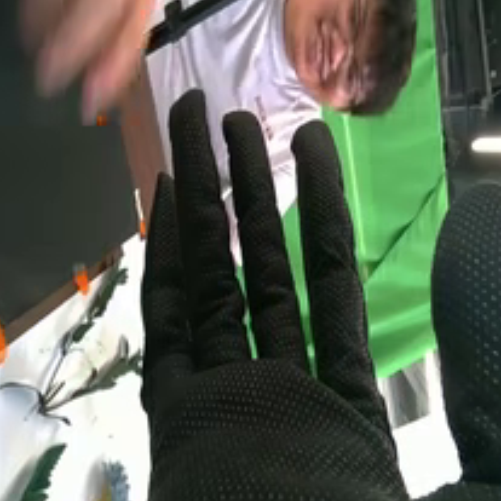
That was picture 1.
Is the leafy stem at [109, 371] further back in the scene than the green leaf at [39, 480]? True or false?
true
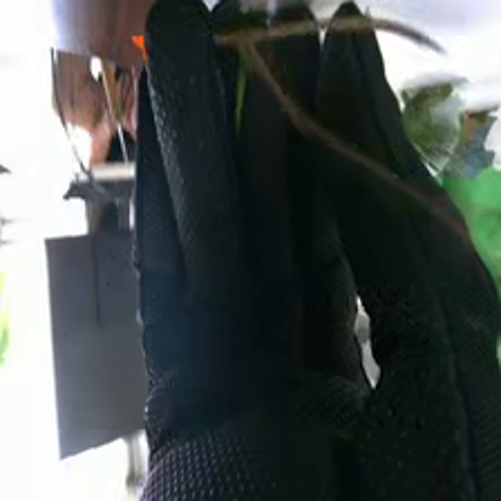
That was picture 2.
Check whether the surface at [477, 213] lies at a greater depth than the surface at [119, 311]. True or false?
true
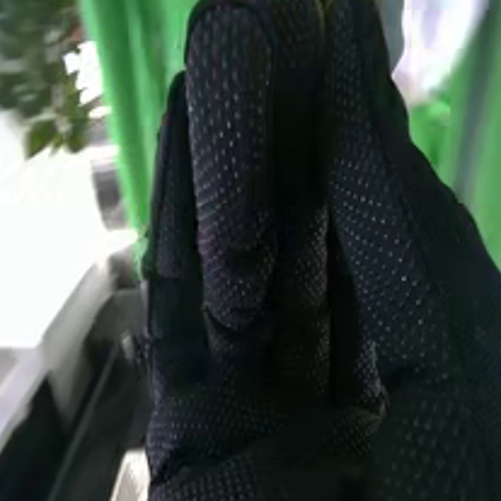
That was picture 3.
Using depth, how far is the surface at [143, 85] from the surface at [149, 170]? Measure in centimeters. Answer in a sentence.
The distance from the surface at [143, 85] to the surface at [149, 170] is 26.0 cm.
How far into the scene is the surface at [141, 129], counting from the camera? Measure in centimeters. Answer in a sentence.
The estimated depth of the surface at [141, 129] from the camera is 137.1 cm.
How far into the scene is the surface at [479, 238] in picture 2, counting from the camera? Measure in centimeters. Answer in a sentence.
Relative to the camera, the surface at [479, 238] in picture 2 sits at a depth of 107.1 cm.
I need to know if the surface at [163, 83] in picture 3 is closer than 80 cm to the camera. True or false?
false
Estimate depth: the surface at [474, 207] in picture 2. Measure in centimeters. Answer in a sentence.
The surface at [474, 207] in picture 2 sits 107.3 cm from the camera.
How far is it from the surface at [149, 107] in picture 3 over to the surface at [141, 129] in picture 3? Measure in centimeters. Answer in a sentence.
The segment joining the surface at [149, 107] in picture 3 and the surface at [141, 129] in picture 3 has a length of 8.4 cm.
